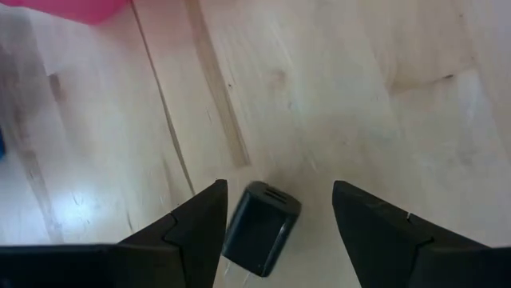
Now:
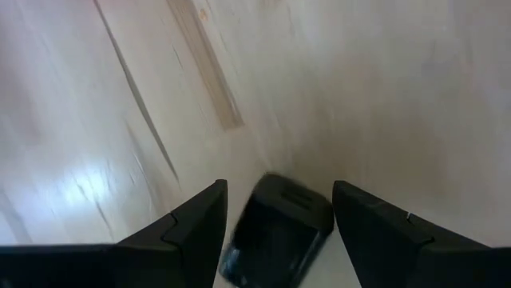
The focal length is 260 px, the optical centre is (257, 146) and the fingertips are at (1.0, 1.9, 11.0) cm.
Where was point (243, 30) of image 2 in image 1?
[257, 102]
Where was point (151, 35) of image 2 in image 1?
[191, 98]
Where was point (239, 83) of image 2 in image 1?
[251, 138]
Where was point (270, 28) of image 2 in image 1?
[275, 102]
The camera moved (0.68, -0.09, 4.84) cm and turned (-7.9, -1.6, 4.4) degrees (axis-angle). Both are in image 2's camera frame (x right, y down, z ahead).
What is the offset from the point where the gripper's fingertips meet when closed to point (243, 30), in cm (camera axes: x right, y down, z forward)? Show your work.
In image 1: (257, 102)
Lens distortion: small
Corrected for the turn = (257, 102) rotated by (7.9, 1.6, -4.4) degrees = (259, 64)
Shift in y = 64 - 30 = 34 px
Pixels from centre = 64 - 146 = -82 px
Depth = (focal length * move down - pixels from centre * move ahead) / shift = (260 * (-0.09) - (-82) * 4.84) / 34 = (-23.4 - (-396.88)) / 34 = 373.48 / 34 = 11.0 cm
Right of the camera = (x - centre x) * depth / focal length = (243 - 257) * 11.0 / 260 = -0.6 cm
Down from the camera = (y - centre y) * depth / focal length = (30 - 146) * 11.0 / 260 = -4.9 cm
From the fingertips = (right, down, depth) - fingertips = (-0.6, -4.9, 11.0) - (1.0, 1.9, 11.0) = (-1.6, -6.8, 0.0) cm
Between the fingers? no
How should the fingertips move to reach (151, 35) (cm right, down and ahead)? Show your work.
In image 1: (191, 98)
Lens distortion: small
Corrected for the turn = (191, 98) rotated by (7.9, 1.6, -4.4) degrees = (192, 65)
Shift in x = 192 - 151 = 41 px
Pixels from centre = 192 - 257 = -65 px
Depth = (focal length * move right - pixels from centre * move ahead) / shift = (260 * 0.68 - (-65) * 4.84) / 41 = (176.8 - (-314.6)) / 41 = 491.4 / 41 = 12.0 cm
Right of the camera = (x - centre x) * depth / focal length = (151 - 257) * 12.0 / 260 = -4.9 cm
Down from the camera = (y - centre y) * depth / focal length = (35 - 146) * 12.0 / 260 = -5.1 cm
From the fingertips = (right, down, depth) - fingertips = (-4.9, -5.1, 12.0) - (1.0, 1.9, 11.0) = (-5.9, -7.0, 1.0) cm
Between the fingers? no
